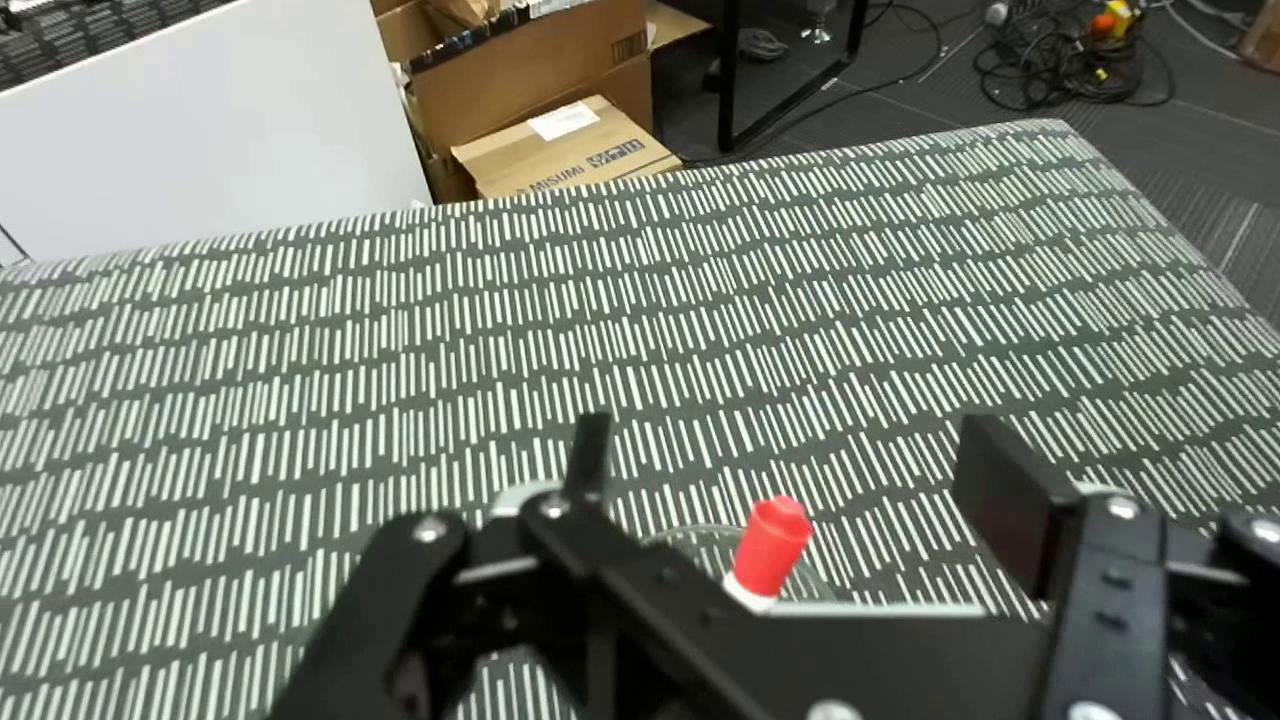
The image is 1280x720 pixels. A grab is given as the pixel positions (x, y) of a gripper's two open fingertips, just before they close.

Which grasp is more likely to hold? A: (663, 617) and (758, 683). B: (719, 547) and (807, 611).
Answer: B

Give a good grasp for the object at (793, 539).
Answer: [[706, 541], [820, 619]]

